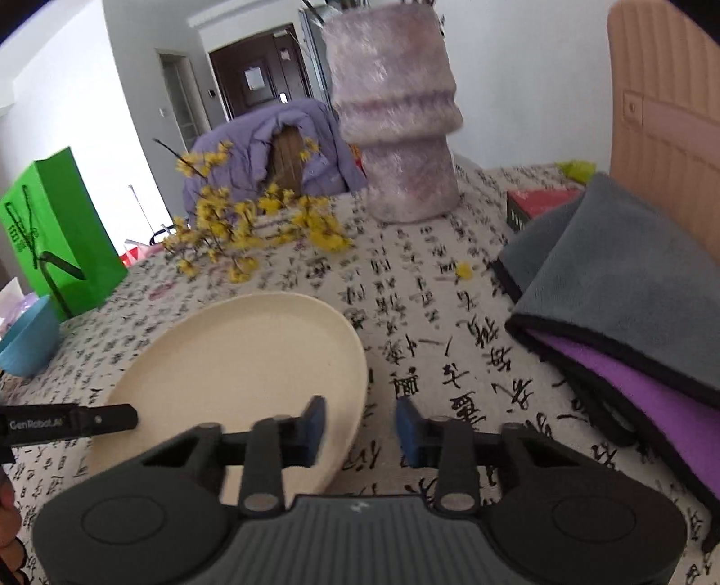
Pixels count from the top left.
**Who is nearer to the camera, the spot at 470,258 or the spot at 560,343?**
the spot at 560,343

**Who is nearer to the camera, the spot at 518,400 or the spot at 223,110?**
the spot at 518,400

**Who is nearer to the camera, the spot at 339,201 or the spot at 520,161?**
the spot at 339,201

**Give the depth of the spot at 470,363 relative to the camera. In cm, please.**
roughly 18.9 cm

